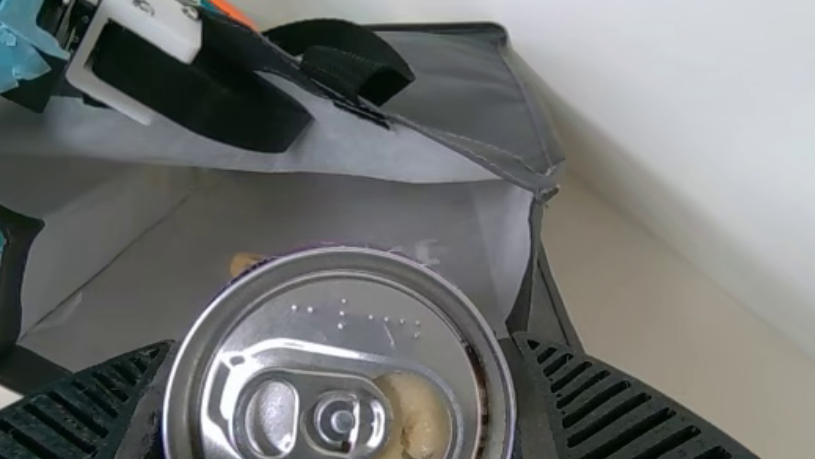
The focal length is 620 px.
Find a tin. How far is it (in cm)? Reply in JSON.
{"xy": [338, 420], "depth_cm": 9.5}
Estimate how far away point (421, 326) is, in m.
0.101
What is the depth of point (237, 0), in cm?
82.5
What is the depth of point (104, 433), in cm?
9.2
